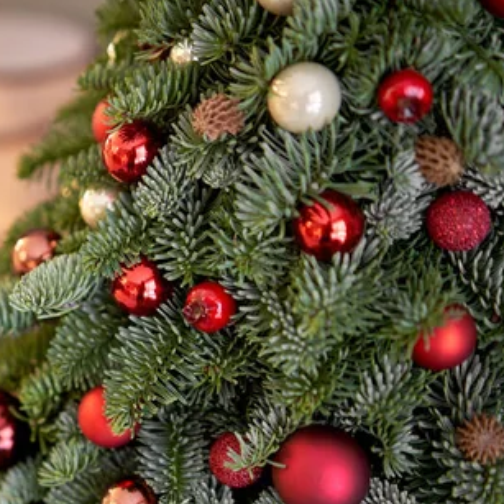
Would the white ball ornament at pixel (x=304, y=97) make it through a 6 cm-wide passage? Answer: Yes.
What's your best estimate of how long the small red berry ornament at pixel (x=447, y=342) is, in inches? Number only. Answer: 1.1
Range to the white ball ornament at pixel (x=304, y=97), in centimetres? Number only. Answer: 66.9
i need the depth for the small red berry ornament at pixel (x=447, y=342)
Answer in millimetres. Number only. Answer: 679
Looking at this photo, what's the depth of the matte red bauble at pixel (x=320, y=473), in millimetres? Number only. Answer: 701
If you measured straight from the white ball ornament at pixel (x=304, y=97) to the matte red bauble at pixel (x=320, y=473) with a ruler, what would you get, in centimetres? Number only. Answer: 15.3
